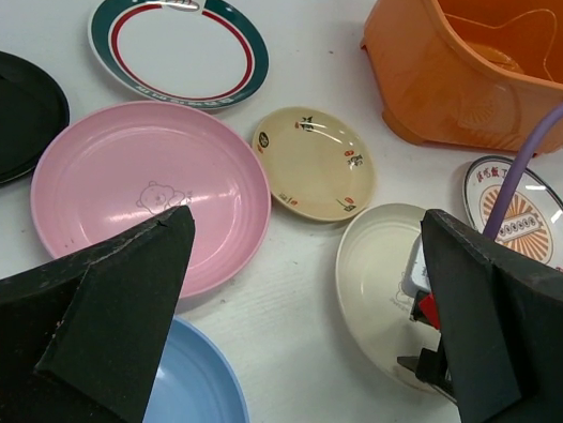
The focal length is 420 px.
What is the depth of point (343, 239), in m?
0.426
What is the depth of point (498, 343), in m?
0.085
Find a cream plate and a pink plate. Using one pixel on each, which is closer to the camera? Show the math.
Cream plate: at (318, 163), depth ≈ 49.3 cm
Pink plate: at (137, 160), depth ≈ 40.5 cm
Depths: 40.5 < 49.3
Answer: pink plate
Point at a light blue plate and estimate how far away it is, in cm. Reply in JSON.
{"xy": [196, 388], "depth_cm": 31.6}
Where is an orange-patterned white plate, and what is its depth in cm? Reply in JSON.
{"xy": [538, 229], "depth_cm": 59.3}
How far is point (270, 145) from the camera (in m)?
0.477
